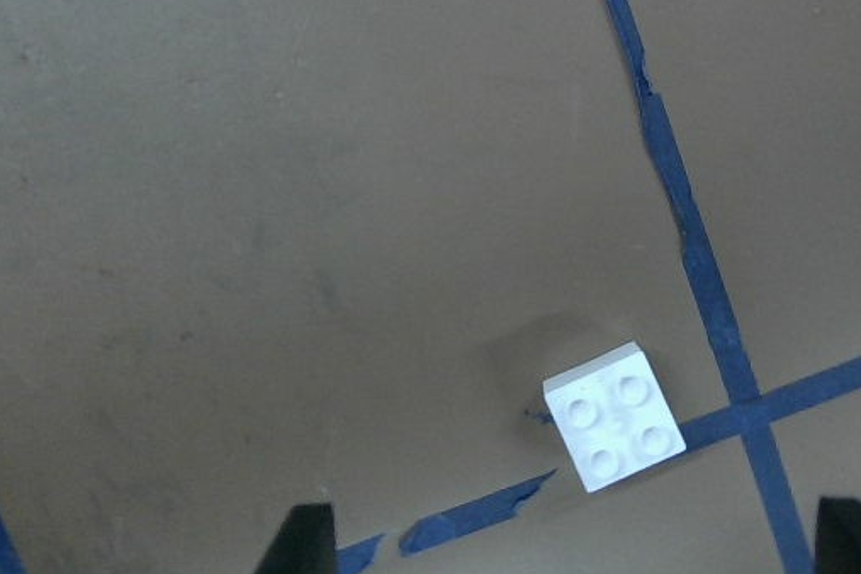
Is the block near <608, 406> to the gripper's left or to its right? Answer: right
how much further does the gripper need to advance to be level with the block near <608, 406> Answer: 6.8 centimeters
